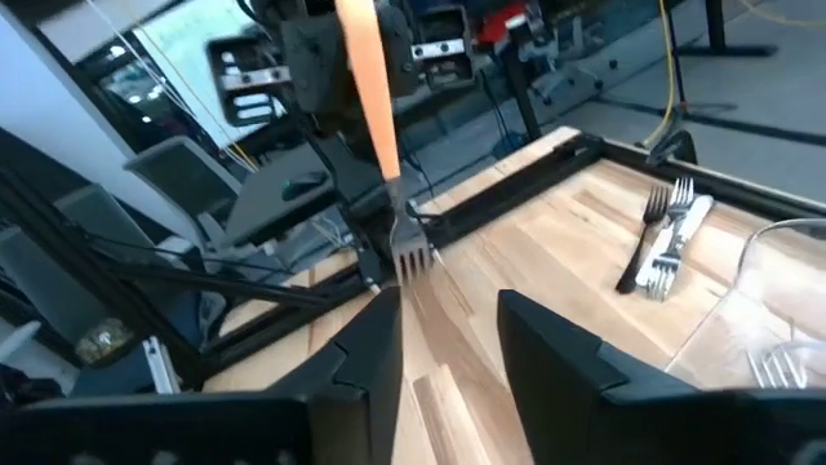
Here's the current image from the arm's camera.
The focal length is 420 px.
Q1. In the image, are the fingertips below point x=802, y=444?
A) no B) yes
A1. A) no

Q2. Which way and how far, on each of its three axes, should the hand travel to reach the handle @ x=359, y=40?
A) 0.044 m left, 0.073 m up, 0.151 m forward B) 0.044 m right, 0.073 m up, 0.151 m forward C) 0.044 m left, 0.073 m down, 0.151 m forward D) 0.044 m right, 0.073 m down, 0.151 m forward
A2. A) 0.044 m left, 0.073 m up, 0.151 m forward

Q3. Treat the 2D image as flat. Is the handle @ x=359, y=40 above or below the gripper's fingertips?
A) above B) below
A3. A) above

